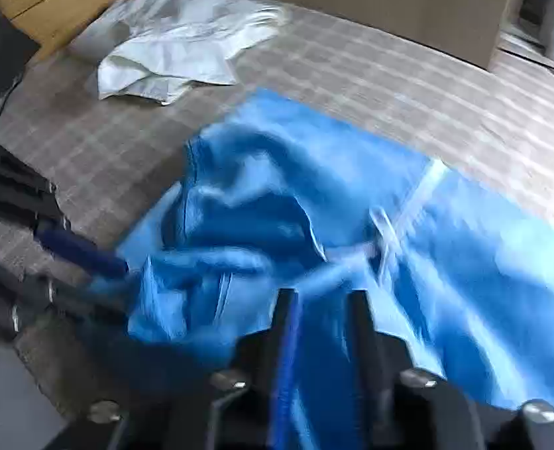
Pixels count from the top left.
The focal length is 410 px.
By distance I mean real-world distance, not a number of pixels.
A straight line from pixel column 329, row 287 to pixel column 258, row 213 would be 0.079m long.
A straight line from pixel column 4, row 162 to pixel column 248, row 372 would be 0.177m long.
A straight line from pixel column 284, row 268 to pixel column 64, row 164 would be 0.282m long.
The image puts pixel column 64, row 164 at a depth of 0.388m.
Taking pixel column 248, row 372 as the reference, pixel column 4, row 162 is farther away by 0.091m.
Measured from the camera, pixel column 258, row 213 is 0.272m away.
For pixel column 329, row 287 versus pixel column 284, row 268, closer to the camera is pixel column 329, row 287.
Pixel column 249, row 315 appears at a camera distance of 0.235m.
